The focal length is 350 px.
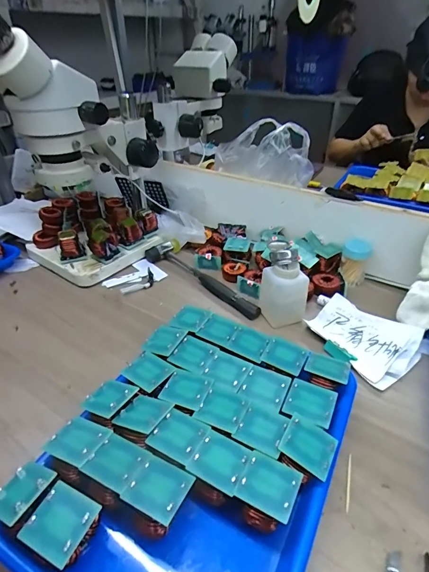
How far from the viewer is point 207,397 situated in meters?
0.374

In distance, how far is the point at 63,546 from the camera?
0.263m

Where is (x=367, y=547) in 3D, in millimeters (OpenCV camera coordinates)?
(131, 225, 301)

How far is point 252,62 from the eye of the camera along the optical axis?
2.201 metres

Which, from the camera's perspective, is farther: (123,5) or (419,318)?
(123,5)

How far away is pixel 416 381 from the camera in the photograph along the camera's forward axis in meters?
0.450

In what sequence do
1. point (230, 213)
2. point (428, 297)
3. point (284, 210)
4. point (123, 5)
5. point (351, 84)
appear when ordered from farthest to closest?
1. point (351, 84)
2. point (123, 5)
3. point (230, 213)
4. point (284, 210)
5. point (428, 297)

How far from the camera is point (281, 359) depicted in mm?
415

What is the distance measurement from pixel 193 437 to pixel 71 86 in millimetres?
520

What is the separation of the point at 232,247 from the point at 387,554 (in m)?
0.481

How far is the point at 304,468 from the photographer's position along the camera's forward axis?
0.312 m

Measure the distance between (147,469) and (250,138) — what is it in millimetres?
691

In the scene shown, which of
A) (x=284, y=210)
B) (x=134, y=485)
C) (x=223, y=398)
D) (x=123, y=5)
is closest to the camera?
(x=134, y=485)

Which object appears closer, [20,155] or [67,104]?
[67,104]

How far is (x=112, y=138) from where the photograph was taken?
63.3 centimetres

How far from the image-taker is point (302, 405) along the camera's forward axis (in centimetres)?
36.2

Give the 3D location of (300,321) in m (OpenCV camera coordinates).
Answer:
(0.133, 0.055, 0.544)

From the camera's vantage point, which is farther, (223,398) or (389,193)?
(389,193)

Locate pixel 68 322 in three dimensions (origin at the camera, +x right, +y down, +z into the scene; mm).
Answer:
(-230, 58, 551)

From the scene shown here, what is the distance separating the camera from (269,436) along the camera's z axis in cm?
33.6

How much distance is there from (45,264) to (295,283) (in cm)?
48.7

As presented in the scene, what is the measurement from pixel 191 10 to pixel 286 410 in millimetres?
2390

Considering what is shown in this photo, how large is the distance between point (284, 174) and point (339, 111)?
1.494 metres
